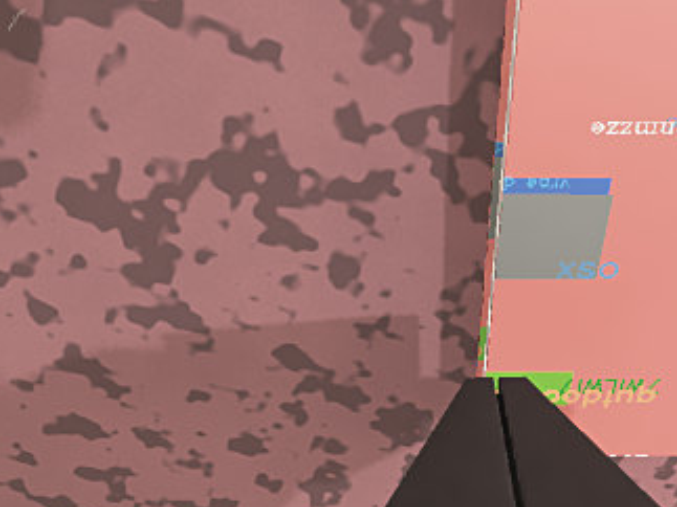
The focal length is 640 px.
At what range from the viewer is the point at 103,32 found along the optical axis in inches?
4.59

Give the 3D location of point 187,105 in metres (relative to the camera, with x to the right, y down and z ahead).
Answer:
(-0.026, -0.026, 0.122)

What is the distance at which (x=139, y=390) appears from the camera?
0.17 metres

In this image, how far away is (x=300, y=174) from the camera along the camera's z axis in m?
0.13

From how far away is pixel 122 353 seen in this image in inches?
6.25

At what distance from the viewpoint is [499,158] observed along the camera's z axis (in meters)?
0.12

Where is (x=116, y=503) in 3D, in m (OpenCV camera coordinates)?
(-0.062, 0.071, 0.193)

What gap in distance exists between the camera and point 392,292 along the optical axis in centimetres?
14.1

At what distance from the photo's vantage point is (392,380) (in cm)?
15.7

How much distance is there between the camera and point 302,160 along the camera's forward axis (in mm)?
126

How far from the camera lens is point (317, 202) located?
0.13 metres
